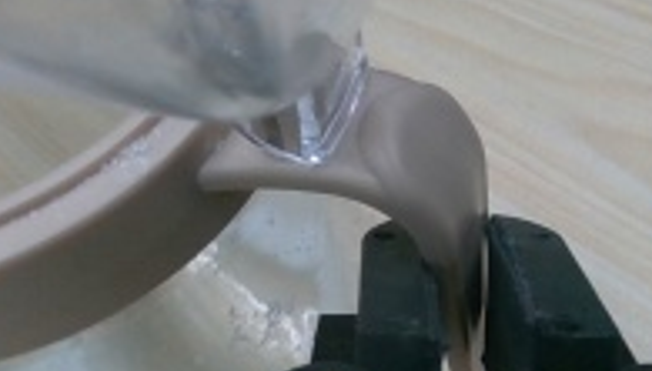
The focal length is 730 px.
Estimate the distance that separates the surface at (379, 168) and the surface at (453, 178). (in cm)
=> 1.1 centimetres
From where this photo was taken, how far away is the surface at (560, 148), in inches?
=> 7.4 inches
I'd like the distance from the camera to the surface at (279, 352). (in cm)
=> 16.4 centimetres
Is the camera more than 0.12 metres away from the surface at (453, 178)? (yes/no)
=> No
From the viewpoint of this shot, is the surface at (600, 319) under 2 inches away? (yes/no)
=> No
